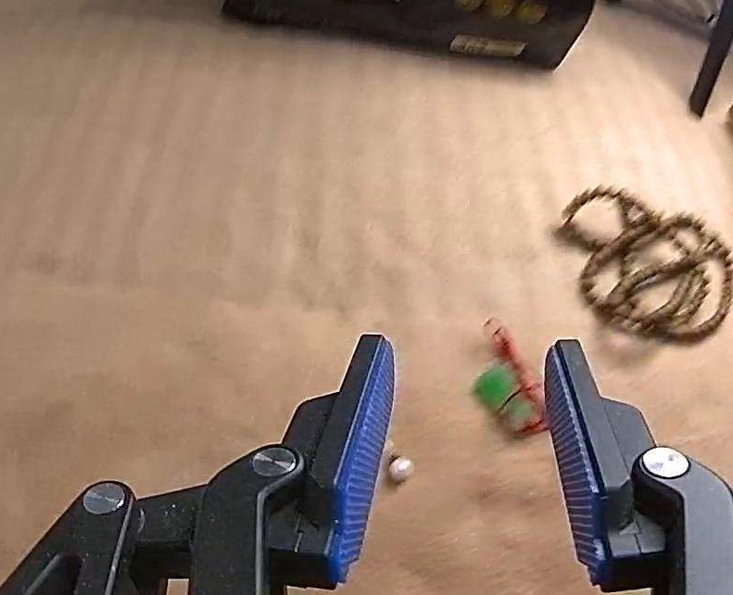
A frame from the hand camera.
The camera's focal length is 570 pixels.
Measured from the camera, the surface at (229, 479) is 0.08 metres away.
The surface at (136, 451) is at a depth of 0.22 metres.
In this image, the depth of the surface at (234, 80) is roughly 0.31 metres.
